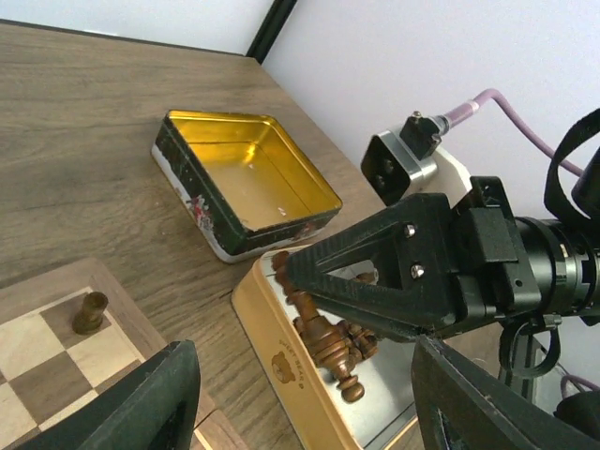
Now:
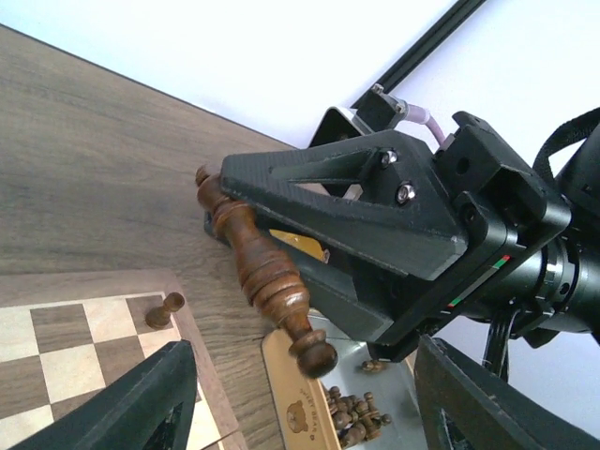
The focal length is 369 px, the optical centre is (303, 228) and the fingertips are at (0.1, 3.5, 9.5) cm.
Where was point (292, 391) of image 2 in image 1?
[271, 342]
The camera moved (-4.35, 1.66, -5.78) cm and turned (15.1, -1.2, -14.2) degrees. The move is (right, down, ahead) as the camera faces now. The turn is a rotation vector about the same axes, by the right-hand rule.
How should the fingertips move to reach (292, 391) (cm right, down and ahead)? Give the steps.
Match in image 1: (271, 342)
Lens distortion: small
Corrected for the turn = (271, 342) rotated by (-15.1, 1.2, 14.2) degrees = (232, 447)
Shift in x = 232 - 292 = -60 px
Pixels from centre = 232 - 303 = -71 px
Depth = (focal length · move right - pixels from centre · move ahead) / shift = (369 · (-4.35) - (-71) · (-5.78)) / (-60) = (-1605.15 - 410.38) / (-60) = -2015.53 / (-60) = 33.6 cm
Right of the camera = (x - centre x) · depth / focal length = (292 - 303) · 33.6 / 369 = -1.0 cm
Down from the camera = (y - centre y) · depth / focal length = (391 - 228) · 33.6 / 369 = 14.8 cm
Offset = (right, down, depth) - fingertips = (-1.0, 14.8, 33.6) - (0.1, 3.5, 9.5) = (-1.1, 11.3, 24.1) cm
Between the fingers? no
